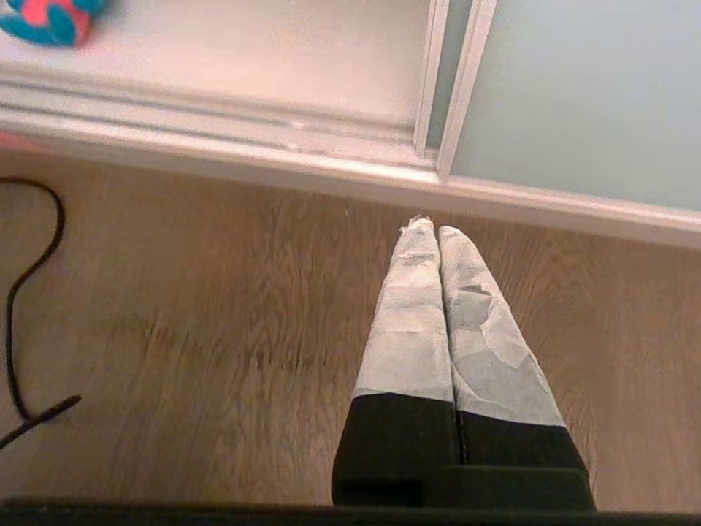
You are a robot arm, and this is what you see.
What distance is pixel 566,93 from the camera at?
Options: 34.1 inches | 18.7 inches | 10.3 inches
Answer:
18.7 inches
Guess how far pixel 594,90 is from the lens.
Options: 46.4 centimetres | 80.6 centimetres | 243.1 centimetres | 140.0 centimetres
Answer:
46.4 centimetres
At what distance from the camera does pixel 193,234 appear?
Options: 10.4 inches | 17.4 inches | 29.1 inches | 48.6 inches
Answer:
29.1 inches
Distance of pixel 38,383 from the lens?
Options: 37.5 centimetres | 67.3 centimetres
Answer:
67.3 centimetres
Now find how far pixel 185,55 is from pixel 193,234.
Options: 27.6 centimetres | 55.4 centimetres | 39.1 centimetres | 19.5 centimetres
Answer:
27.6 centimetres
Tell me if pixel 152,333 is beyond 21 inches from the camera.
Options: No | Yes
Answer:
Yes
